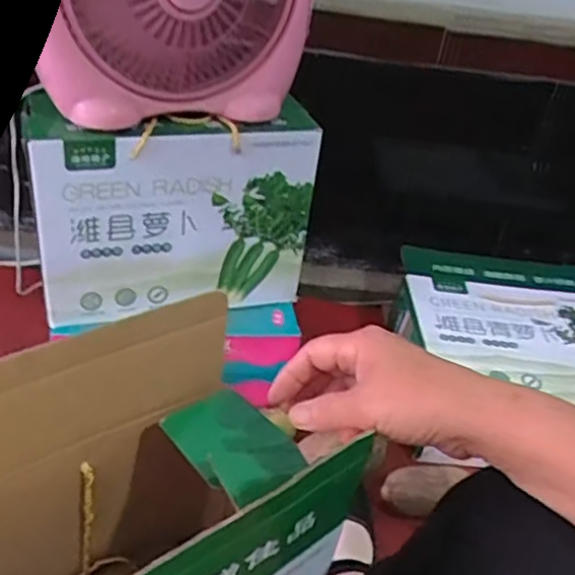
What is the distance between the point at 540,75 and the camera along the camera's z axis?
3.398 ft

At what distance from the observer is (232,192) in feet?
2.806

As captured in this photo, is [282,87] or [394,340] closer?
[394,340]

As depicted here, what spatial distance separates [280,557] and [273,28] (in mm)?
625

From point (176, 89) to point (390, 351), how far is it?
55.5 centimetres

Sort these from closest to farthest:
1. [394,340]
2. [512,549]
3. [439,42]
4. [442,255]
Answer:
[512,549] < [394,340] < [439,42] < [442,255]

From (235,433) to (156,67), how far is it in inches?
20.57

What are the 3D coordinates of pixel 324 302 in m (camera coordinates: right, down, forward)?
(0.066, 0.028, 1.203)

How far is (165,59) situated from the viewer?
31.28 inches

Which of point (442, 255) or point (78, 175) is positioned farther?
point (442, 255)

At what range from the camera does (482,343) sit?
0.983 metres

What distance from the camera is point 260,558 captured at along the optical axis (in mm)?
358

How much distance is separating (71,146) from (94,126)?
3.6 centimetres

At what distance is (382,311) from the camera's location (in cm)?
122.8

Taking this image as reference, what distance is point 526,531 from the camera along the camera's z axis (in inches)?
13.66

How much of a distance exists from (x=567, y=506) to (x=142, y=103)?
25.08 inches

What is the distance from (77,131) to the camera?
766mm

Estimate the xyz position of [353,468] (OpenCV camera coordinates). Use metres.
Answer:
(0.036, 0.100, 0.368)

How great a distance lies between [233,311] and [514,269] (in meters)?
0.533

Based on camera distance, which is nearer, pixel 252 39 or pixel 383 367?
pixel 383 367

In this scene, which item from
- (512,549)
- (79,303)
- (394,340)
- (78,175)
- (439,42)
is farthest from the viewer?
(439,42)

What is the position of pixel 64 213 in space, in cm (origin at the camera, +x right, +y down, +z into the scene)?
(-26.5, -8.8, 78.9)

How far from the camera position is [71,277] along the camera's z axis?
2.774 feet
